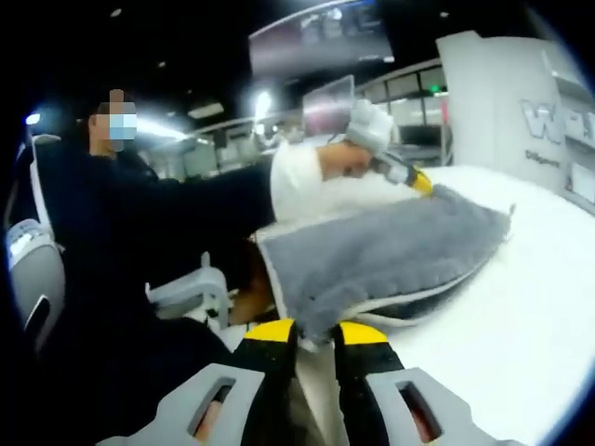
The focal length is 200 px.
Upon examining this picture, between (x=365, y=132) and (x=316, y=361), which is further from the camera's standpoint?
(x=365, y=132)

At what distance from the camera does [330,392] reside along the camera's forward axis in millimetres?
96

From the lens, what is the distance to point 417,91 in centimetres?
271.6

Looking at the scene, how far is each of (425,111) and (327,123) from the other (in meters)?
3.570

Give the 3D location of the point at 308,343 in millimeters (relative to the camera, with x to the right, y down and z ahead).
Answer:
(-1, 69, 109)

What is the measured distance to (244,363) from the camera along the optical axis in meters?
0.061

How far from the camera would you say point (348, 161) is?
0.316 meters

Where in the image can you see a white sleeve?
(297, 182)

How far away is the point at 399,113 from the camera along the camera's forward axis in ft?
11.011

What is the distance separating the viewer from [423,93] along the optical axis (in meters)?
2.631

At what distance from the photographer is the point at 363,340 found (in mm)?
81

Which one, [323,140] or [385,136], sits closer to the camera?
[385,136]

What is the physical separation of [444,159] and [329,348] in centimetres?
313.8

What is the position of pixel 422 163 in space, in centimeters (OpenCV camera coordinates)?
(140.1, -84.0, 206.1)

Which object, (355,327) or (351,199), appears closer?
(355,327)

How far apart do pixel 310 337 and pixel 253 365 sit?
0.054 metres

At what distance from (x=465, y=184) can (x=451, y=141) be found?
8.726 feet

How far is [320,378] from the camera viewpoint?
4.20 inches
